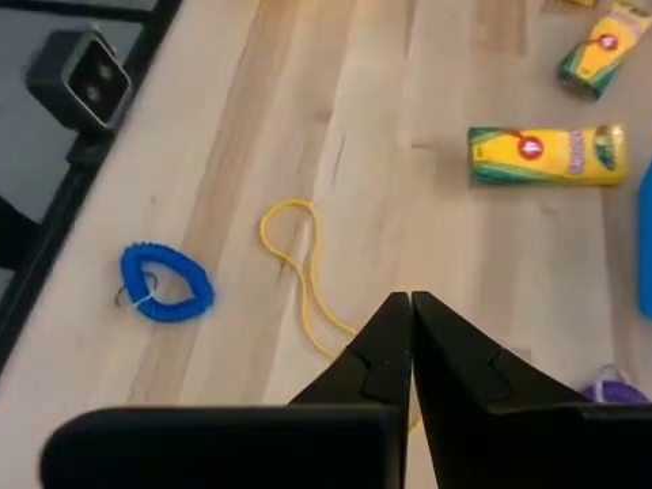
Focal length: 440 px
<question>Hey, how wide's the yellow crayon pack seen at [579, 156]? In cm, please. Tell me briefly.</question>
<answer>3.1 cm or so.</answer>
